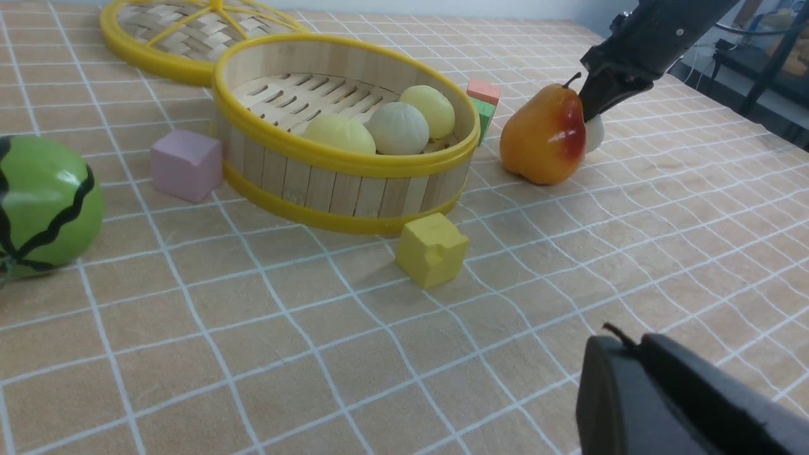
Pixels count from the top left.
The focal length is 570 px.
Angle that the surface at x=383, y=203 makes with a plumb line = 3°
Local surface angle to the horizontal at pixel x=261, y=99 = 2°
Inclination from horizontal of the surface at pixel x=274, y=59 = 86°
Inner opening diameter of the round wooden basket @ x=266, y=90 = 8.6 in
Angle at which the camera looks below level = 34°
